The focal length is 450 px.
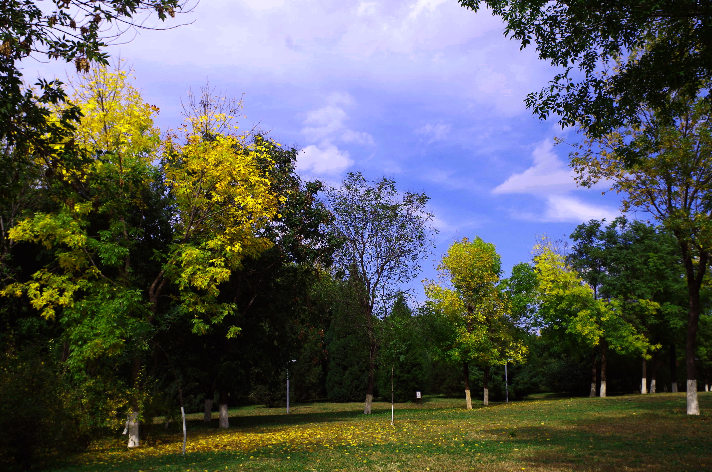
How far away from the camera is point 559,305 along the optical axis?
33.8 metres

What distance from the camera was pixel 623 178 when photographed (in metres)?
17.3

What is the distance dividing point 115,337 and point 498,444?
35.2 ft

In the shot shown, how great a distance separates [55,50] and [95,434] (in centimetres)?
1182

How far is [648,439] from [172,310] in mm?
14703

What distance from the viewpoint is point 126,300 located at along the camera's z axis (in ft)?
43.3

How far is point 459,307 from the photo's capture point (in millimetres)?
28812

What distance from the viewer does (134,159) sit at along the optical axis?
14.5m

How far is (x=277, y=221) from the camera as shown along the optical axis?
21.0 meters

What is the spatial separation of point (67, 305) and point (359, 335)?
16712mm

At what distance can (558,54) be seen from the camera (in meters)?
8.97

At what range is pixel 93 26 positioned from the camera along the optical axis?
7070 mm

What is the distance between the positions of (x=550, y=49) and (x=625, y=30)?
51.4 inches

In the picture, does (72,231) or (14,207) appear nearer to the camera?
(72,231)

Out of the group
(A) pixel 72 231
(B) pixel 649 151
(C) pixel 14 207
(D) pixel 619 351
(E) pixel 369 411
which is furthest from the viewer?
(D) pixel 619 351

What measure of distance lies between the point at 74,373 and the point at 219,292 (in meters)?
4.56

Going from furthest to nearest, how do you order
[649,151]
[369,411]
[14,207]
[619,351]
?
[619,351] > [369,411] > [14,207] > [649,151]

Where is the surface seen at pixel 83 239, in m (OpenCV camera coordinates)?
(-7.87, 0.09, 12.95)

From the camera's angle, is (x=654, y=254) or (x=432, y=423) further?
(x=654, y=254)

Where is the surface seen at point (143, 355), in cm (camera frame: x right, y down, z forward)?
(-912, 511, 1923)

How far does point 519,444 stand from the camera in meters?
11.4

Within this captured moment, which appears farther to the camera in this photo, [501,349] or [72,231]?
[501,349]

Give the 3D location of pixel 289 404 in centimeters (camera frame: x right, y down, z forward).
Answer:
(-604, 1526, 4062)
